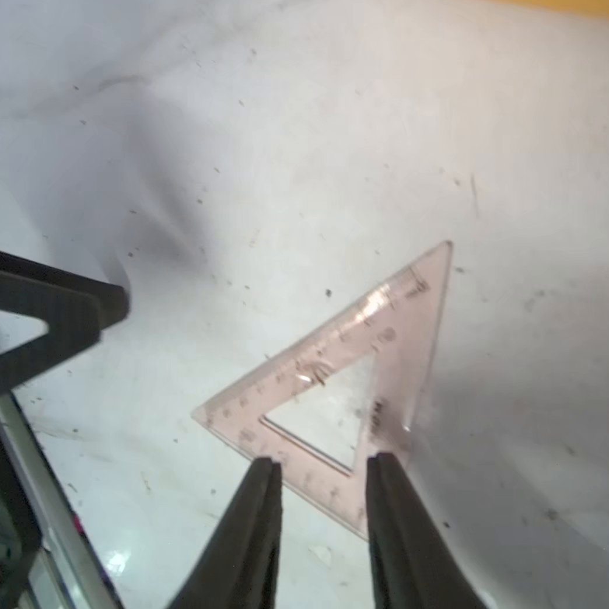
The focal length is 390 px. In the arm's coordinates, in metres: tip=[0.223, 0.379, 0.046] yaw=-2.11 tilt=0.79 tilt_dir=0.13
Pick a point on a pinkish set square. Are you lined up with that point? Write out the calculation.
Pinkish set square: pixel (402, 324)
Going straight down, the gripper lands at: (375, 441)
Gap right in the image ≈ 0.010 m
Gap up in the image ≈ 0.034 m
Image right, in the arm's axes = (cos(yaw), sin(yaw)) = (cos(-2.11), sin(-2.11)) = (-0.513, -0.858)
Image up, in the arm's axes = (-sin(yaw), cos(yaw)) = (0.858, -0.513)
Move = gap right × image right + gap up × image up = 0.010 × (-0.513, -0.858) + 0.034 × (0.858, -0.513) = (0.024, -0.026) m
New position = tip + move = (0.223, 0.379) + (0.024, -0.026) = (0.247, 0.353) m
Distance to move = √(0.024² + (-0.026)²) = 0.035 m
Lined up (within 0.02 m)? 0.035 ≥ 0.02, so no
